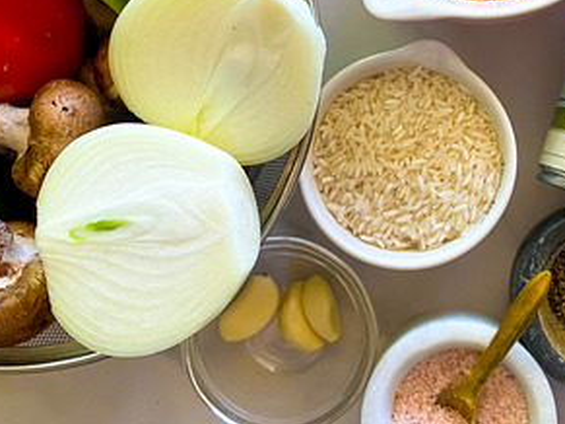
Question: depth from camera for the white onion half at <144, 236>
[A] 0.85 m [B] 0.45 m
Answer: [B]

Question: the depth at the small white bowl of rice at <408, 158>?
[A] 0.54 m [B] 1.77 m [C] 0.30 m [D] 0.98 m
Answer: [A]

Question: Give me the range from the camera to the spot at <204, 368>.
[A] 0.33 m [B] 0.19 m [C] 0.56 m [D] 0.94 m
Answer: [C]

Question: How far away does the spot at <61, 216> sit from the point where this was shot?
[A] 0.72 m [B] 1.17 m [C] 0.44 m [D] 0.27 m
Answer: [C]

